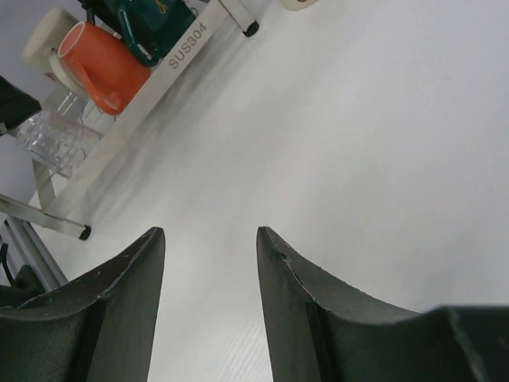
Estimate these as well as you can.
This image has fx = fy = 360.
Query: Does the dark mug located at (151, 11) have to be shifted right or left in the frame to come in line with the gripper?
Result: Right
Query: What 3D move in camera directions (left/right, up/down, forward/back) takes the dark mug located at (151, 11) to the position of the orange mug located at (101, 60)? Give it in millimetres.
Result: 66 mm left, 56 mm down, 13 mm forward
